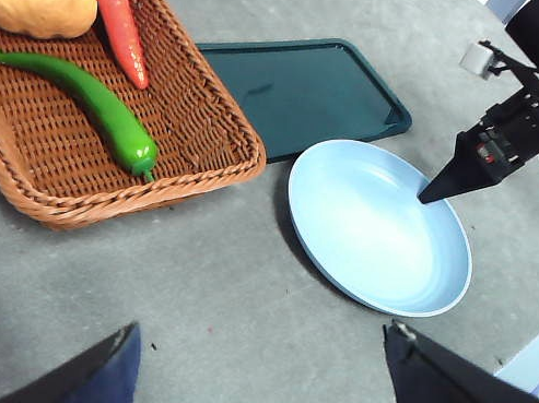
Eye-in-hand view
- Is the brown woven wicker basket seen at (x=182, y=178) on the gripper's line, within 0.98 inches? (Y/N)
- N
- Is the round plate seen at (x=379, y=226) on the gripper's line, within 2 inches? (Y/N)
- N
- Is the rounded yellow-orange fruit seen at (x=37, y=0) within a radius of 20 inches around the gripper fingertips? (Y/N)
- Y
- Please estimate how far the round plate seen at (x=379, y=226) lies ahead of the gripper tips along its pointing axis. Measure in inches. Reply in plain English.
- 13.9 inches along the approach axis.
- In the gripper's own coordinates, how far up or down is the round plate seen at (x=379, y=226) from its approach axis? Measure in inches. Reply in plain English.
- You'd move 3.6 inches down.
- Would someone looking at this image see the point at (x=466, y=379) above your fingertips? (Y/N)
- N.
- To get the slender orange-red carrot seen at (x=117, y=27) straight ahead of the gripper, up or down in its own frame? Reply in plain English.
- Move up.
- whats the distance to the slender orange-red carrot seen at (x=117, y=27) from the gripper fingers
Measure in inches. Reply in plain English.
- Roughly 15.5 inches.
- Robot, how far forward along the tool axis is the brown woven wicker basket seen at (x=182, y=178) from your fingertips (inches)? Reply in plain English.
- Estimated 8.7 inches.
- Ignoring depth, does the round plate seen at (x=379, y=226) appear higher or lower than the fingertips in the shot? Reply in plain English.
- In the shot, the round plate seen at (x=379, y=226) appears higher than the fingertips.
